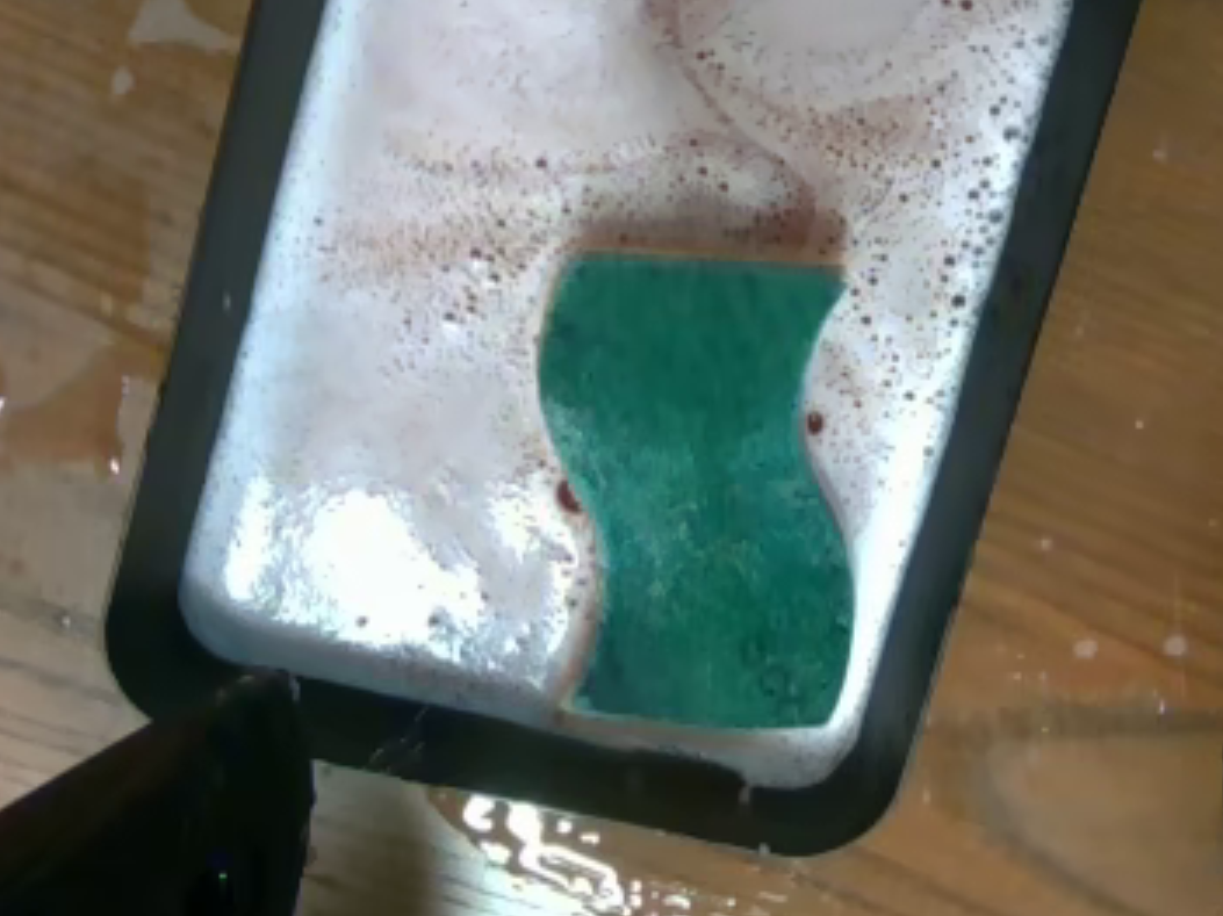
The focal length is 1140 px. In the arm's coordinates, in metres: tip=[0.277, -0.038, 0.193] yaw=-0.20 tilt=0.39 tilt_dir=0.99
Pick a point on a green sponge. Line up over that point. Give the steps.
Green sponge: pixel (681, 332)
Where the gripper would land: (655, 400)
Gap right in the picture ≈ 0.007 m
Gap up in the picture ≈ 0.017 m
Picture right, in the arm's axes = (cos(yaw), sin(yaw)) = (cos(-0.20), sin(-0.20)) = (0.980, -0.199)
Picture up, in the arm's axes = (-sin(yaw), cos(yaw)) = (0.199, 0.980)
Move = gap right × picture right + gap up × picture up = 0.007 × (0.980, -0.199) + 0.017 × (0.199, 0.980) = (0.010, 0.015) m
Goal = tip + move = (0.277, -0.038) + (0.010, 0.015) = (0.287, -0.023) m
Distance to move = √(0.010² + 0.015²) = 0.018 m
Already lined up (within 0.02 m)? 0.018 < 0.02, so yes
